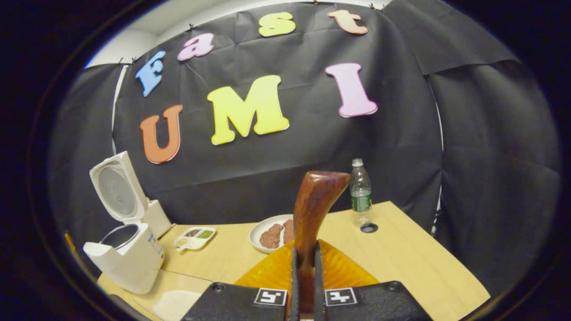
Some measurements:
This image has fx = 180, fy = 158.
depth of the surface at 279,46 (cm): 69
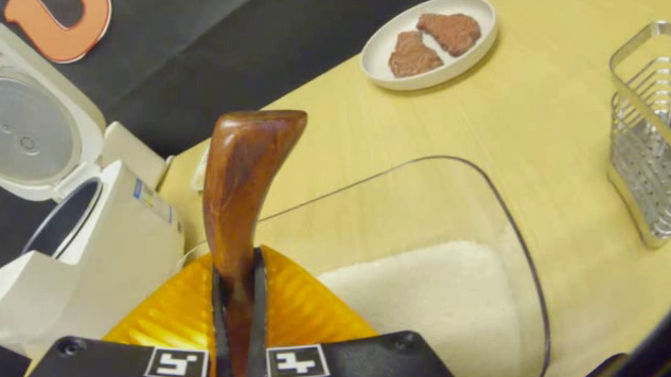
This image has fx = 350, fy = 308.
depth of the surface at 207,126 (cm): 75
